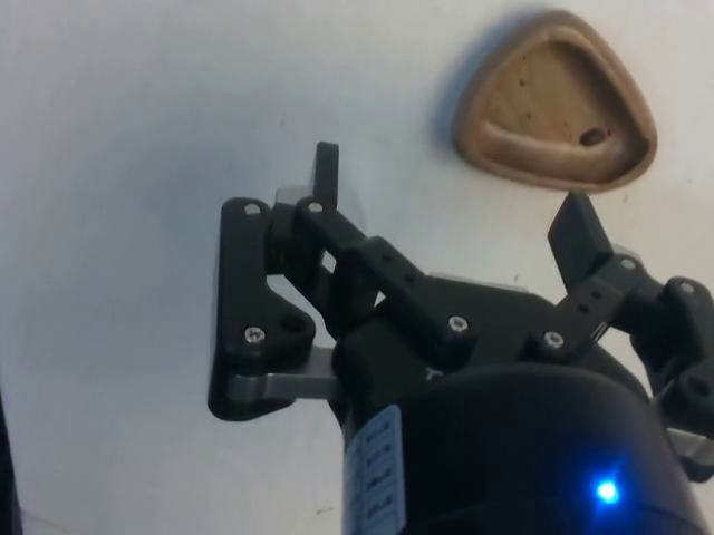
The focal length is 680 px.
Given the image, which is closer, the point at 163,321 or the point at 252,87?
the point at 252,87

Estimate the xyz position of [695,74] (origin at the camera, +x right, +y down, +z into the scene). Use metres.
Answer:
(0.155, -0.095, 0.316)

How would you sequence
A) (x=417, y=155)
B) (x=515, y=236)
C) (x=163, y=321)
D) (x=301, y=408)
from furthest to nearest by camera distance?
(x=301, y=408), (x=163, y=321), (x=515, y=236), (x=417, y=155)

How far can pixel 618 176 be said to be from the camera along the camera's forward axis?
33.7 centimetres

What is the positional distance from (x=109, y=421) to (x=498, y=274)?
0.28m

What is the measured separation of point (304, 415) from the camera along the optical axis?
18.07 inches

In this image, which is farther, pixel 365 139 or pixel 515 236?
pixel 515 236

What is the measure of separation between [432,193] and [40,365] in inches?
10.92

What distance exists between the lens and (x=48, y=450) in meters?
0.49

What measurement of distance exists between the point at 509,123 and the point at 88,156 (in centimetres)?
21.3

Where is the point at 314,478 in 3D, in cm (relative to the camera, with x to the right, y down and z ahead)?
(-3.4, 14.6, 49.8)

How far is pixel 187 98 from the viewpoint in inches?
13.08

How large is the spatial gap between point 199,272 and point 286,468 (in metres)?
0.18

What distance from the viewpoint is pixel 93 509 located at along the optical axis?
1.741 ft

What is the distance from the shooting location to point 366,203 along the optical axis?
36.2 cm

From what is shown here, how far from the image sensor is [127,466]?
498 millimetres

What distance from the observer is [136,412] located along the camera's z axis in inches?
18.30

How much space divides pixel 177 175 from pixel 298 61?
9.0 cm

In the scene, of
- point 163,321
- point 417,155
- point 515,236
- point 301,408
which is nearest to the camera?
point 417,155

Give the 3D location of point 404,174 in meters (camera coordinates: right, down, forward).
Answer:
(0.023, -0.055, 0.351)

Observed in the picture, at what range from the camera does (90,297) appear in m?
0.41

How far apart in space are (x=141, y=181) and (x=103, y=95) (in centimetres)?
4.7

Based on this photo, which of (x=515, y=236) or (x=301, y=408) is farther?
(x=301, y=408)
